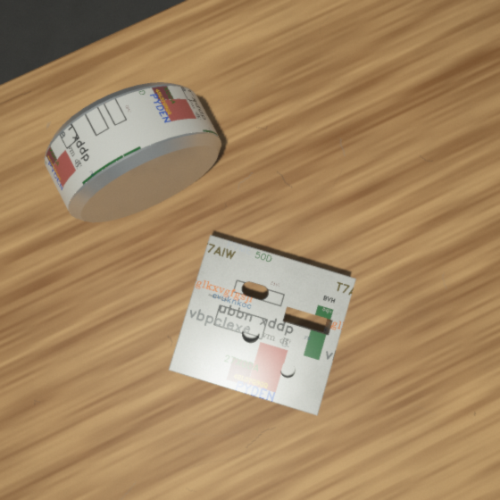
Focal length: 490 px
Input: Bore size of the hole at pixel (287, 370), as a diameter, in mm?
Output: 8 mm
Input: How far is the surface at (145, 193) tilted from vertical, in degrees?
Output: 0°
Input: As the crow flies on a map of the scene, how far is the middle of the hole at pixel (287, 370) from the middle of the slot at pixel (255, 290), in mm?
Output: 47 mm
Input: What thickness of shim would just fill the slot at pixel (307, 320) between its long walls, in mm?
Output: 9 mm
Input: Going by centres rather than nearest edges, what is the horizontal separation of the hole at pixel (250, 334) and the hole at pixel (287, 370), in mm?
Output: 28 mm
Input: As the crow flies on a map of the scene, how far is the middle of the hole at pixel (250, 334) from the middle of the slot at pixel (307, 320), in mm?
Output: 32 mm
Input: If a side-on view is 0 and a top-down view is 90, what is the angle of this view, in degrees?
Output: 85°
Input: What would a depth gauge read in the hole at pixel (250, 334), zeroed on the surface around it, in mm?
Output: 10 mm
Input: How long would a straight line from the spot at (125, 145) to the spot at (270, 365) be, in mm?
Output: 139 mm
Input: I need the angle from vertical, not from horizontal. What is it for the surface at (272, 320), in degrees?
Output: 90°
